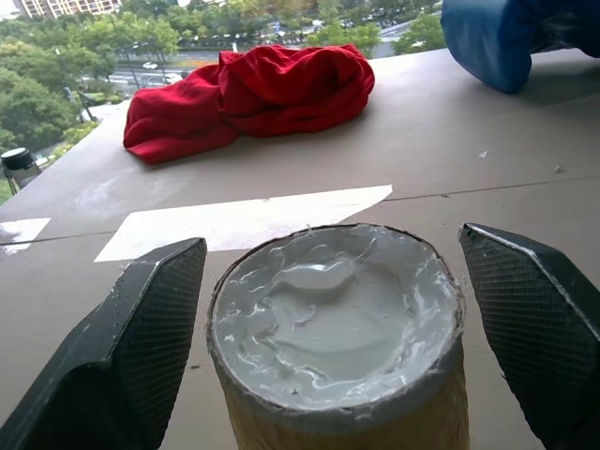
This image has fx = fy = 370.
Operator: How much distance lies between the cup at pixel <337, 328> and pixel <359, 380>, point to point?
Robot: I get 1.2 centimetres.
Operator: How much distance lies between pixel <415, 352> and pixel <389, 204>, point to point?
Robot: I get 19.6 centimetres.
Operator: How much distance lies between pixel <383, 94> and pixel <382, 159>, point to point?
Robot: I get 19.4 centimetres.
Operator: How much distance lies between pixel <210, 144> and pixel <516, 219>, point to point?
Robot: I get 30.2 centimetres.
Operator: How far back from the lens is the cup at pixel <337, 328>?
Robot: Somewhere near 7.8 centimetres.
